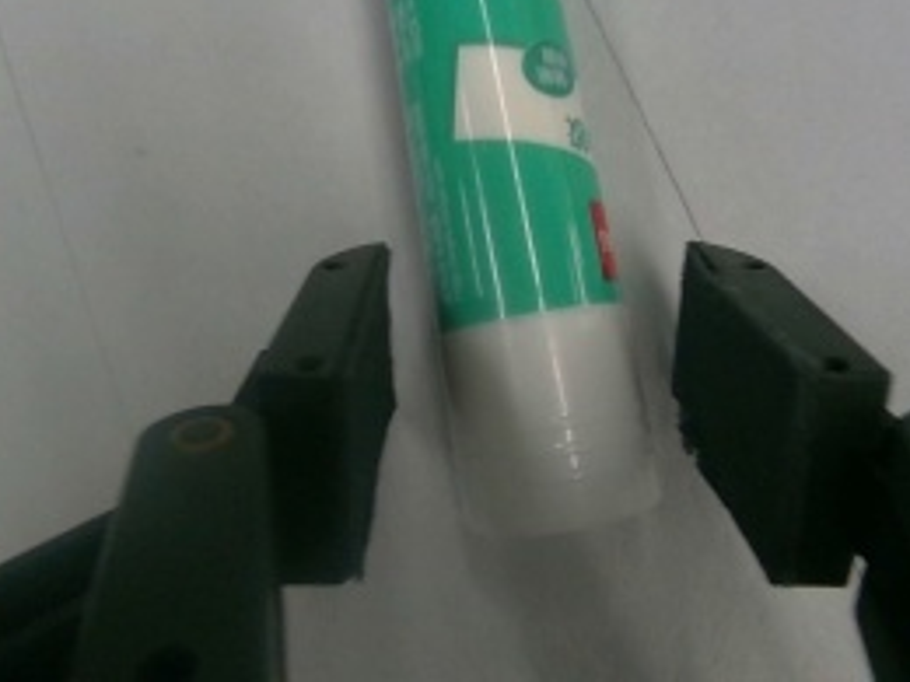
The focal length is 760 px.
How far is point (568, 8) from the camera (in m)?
0.122
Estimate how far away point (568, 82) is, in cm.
9.6
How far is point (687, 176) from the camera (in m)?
0.117
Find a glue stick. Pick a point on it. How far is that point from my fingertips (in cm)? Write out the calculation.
Where the fingertips would meet: at (527, 305), depth ≈ 11.2 cm
Glue stick: at (547, 428), depth ≈ 8.7 cm
Forward = object depth - fingertip depth = 8.7 - 11.2 = -2.5 cm
Right of the fingertips ≈ 0.0 cm
Down from the fingertips ≈ 1.3 cm
Straight-line distance = √(forward² + right² + down²) = √((-2.5)² + 0.0² + 1.3²) = 2.8 cm
